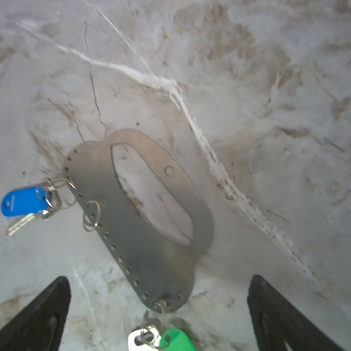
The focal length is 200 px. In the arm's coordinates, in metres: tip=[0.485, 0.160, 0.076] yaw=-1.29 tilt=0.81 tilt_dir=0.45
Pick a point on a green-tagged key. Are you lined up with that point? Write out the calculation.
Green-tagged key: pixel (176, 338)
Where the gripper would land if lowered vertically: (169, 271)
Error right in the image ≈ 0.004 m
Error up in the image ≈ -0.038 m
Image right, in the arm's axes = (cos(yaw), sin(yaw)) = (cos(-1.29), sin(-1.29)) = (0.277, -0.961)
Image up, in the arm's axes = (-sin(yaw), cos(yaw)) = (0.961, 0.277)
Move = error right * image right + error up * image up = 0.004 * (0.277, -0.961) + (-0.038) * (0.961, 0.277) = (-0.035, -0.014) m
Goal = tip + move = (0.485, 0.160) + (-0.035, -0.014) = (0.450, 0.146) m
Distance to move = sqrt((-0.035)^2 + (-0.014)^2) = 0.038 m
Lined up (within 0.02 m)? 0.038 >= 0.02, so no
